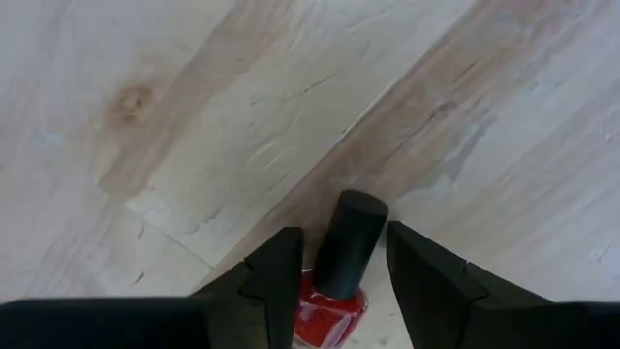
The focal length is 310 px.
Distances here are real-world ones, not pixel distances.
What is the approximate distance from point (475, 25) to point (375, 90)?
1.30 inches

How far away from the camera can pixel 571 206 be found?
10.8cm

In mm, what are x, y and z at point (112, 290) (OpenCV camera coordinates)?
(-77, 44, 120)

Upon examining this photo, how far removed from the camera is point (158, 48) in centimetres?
9.1

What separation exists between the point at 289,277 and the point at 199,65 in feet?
0.217

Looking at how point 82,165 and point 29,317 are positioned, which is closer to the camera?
point 29,317

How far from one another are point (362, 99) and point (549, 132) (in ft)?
0.201

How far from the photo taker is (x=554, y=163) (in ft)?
0.337

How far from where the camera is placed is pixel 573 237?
0.366 ft

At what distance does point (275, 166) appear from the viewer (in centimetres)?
10.3

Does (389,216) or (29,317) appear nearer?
(29,317)

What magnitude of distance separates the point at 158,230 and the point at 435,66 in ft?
0.350

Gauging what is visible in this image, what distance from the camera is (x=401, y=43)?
0.091 m

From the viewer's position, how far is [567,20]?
0.088m

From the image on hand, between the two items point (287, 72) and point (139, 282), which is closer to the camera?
point (287, 72)

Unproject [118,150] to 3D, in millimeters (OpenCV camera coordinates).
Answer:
(-63, -9, 101)

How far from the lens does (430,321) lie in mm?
73
